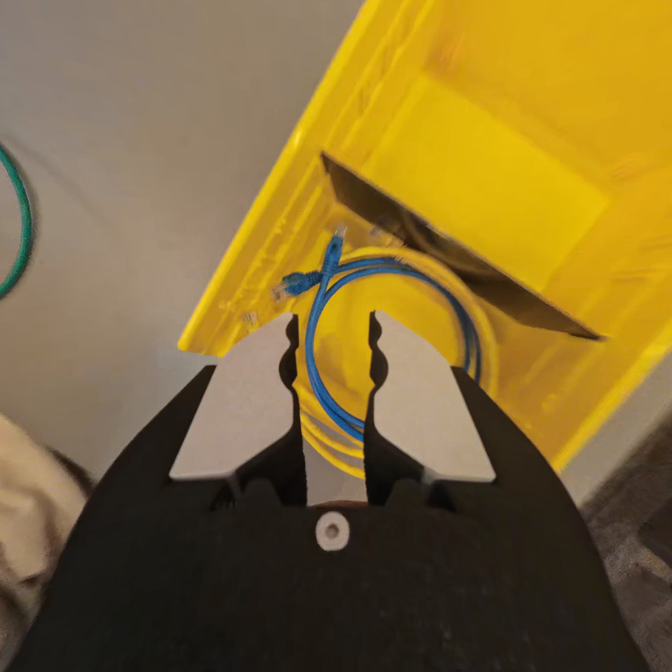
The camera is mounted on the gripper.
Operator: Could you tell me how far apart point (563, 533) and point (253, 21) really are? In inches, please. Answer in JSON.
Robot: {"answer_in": 13.9}
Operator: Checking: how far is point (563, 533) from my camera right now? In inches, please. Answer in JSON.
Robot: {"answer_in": 2.1}
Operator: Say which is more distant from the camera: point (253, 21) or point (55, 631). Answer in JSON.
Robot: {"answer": "point (253, 21)"}
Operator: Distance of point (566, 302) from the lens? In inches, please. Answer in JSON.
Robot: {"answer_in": 8.1}
